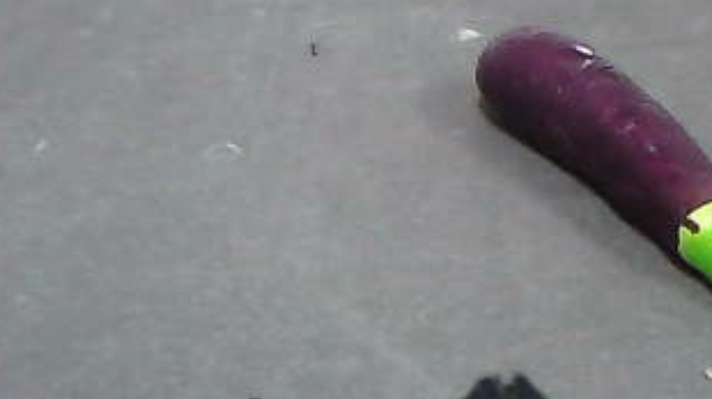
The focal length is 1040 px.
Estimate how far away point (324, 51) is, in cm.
50.4
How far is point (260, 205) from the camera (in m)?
0.391
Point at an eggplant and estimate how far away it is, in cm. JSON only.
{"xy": [625, 152], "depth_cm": 36.5}
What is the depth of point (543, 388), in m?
0.307
